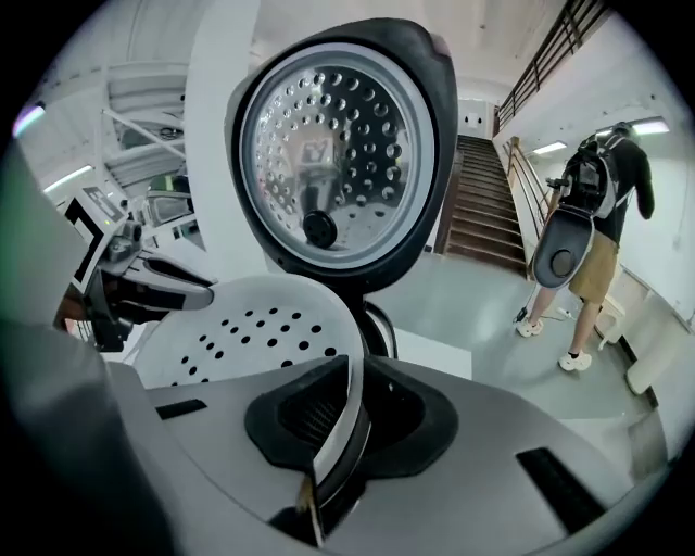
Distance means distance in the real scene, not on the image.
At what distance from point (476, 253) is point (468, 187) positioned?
5.156ft

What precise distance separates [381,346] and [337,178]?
17.0 cm

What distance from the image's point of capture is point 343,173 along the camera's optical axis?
0.136 meters

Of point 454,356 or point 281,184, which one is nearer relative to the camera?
point 281,184

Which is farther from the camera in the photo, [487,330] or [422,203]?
[487,330]

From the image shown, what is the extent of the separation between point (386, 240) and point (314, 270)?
10.4 cm

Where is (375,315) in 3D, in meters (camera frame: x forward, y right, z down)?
(0.213, 0.026, 0.053)

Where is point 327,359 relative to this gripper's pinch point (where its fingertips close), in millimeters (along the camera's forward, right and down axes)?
(-10, -11, 0)

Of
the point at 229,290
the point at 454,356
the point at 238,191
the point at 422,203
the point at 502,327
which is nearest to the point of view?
the point at 422,203

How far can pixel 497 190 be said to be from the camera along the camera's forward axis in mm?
2327

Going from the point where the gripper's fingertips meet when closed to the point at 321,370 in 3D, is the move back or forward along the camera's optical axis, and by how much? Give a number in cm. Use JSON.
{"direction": "back", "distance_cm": 2.3}

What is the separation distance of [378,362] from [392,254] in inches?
3.64

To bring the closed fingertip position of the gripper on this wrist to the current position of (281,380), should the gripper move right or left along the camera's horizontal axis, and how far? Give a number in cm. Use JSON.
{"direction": "left", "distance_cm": 3.0}

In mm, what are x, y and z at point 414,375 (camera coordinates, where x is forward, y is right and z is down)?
(77, 32, 53)

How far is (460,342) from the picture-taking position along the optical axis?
105.1 centimetres

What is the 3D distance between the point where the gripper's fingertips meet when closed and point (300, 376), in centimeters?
3.8

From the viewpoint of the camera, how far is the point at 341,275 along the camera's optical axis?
0.190 metres

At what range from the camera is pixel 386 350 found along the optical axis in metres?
0.153

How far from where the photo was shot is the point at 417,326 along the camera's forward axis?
119.7cm

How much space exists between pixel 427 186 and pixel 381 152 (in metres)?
0.046

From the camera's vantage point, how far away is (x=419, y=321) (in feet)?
4.019

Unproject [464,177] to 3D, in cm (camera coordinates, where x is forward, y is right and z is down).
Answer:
(265.7, 220.8, -200.3)

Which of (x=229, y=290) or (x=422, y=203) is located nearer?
(x=422, y=203)

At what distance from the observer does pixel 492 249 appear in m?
1.896

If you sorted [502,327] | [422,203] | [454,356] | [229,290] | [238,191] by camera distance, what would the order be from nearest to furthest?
[422,203], [229,290], [238,191], [454,356], [502,327]

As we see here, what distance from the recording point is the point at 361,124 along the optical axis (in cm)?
10.4

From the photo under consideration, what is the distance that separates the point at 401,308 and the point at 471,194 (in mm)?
2684
